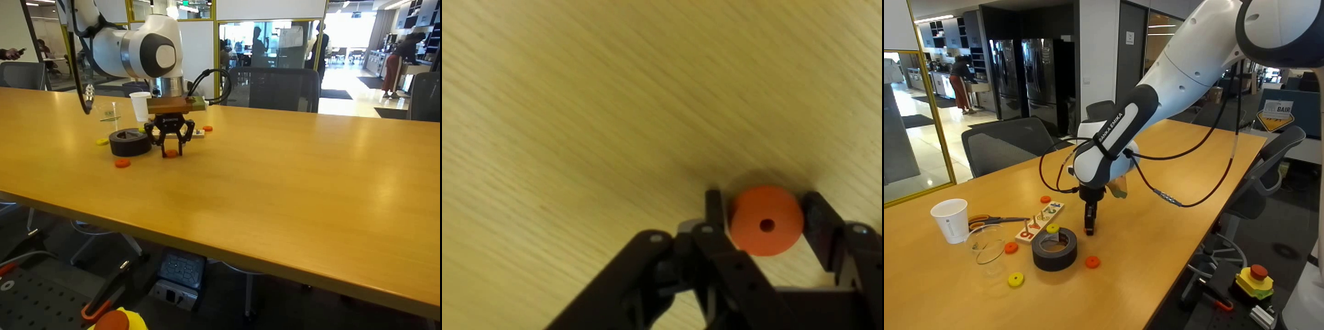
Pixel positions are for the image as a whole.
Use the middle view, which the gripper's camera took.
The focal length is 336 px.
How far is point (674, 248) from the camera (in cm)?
11.9
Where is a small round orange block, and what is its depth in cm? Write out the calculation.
Position in the image: (750, 220)
Endpoints: (766, 184), (766, 256)
Apparent size = 256 − 184 = 72 px
Physical size ≈ 3.5 cm
Distance = focal length × physical size ÷ apparent size = 336 × 3.5 ÷ 72 = 16.3 cm
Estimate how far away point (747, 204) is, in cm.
15.6
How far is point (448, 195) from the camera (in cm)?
16.4
